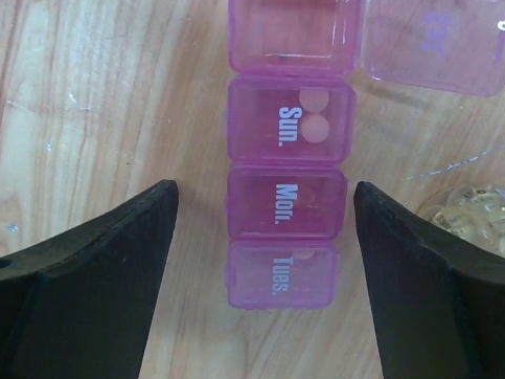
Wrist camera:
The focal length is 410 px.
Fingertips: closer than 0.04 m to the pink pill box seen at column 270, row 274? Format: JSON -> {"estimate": true}
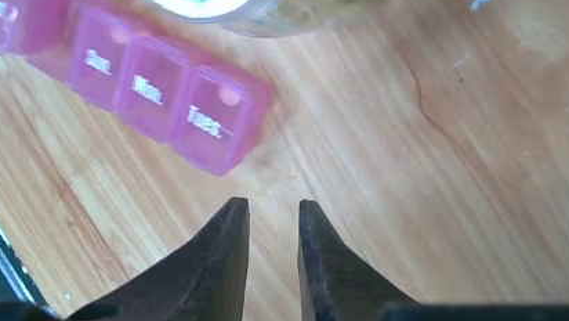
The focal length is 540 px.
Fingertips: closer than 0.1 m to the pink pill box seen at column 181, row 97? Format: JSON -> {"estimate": true}
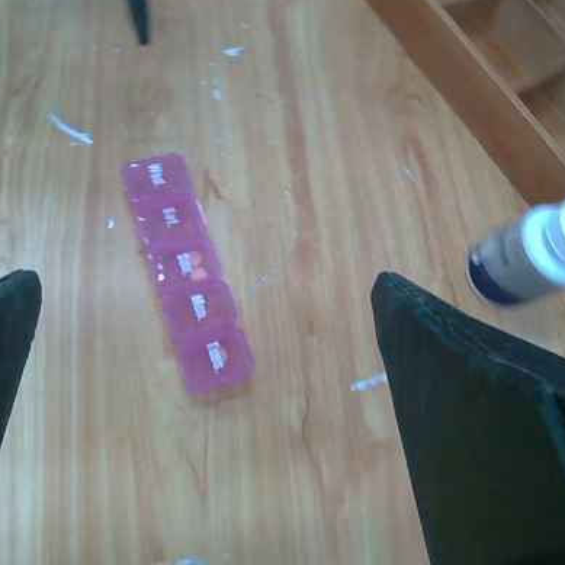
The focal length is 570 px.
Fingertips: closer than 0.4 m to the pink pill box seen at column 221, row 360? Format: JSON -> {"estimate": true}
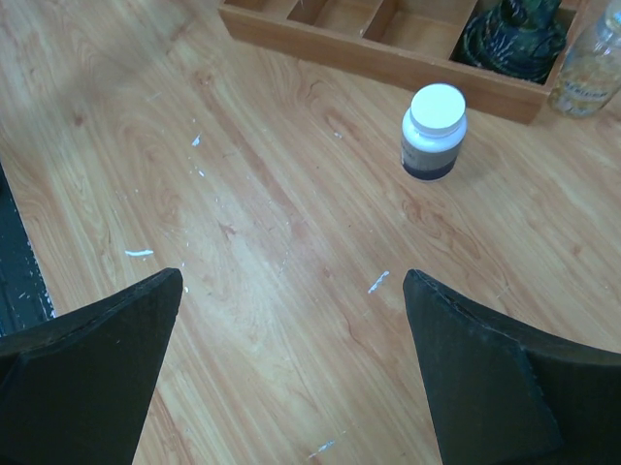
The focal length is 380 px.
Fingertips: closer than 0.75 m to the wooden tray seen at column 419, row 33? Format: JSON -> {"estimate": true}
